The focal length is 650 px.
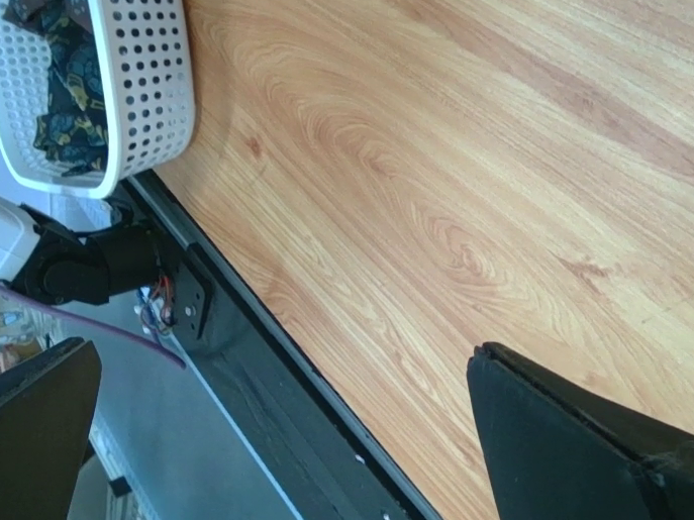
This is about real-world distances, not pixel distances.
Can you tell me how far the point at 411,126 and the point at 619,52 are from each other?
0.12 metres

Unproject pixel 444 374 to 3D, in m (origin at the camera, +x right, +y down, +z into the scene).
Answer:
(0.056, 0.067, 0.387)

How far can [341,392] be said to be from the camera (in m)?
0.47

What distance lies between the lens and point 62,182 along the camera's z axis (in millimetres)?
592

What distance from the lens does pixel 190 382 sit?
0.68 meters

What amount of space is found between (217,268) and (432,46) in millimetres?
314

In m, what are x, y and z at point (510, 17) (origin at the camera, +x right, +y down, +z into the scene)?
(0.072, -0.108, 0.302)

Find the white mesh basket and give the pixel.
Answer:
[137, 20]

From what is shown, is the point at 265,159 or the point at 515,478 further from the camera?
the point at 265,159

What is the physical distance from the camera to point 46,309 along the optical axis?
0.57 meters

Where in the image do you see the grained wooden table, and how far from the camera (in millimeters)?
(585,141), 290 millimeters

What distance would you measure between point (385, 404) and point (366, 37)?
0.756 ft

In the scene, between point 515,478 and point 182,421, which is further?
point 182,421

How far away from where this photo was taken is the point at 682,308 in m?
0.28

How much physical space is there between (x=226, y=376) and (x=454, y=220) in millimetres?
328

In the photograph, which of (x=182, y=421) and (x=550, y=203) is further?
(x=182, y=421)

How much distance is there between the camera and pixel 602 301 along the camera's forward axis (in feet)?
0.99

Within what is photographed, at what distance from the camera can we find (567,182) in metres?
0.30

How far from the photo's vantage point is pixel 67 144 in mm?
631
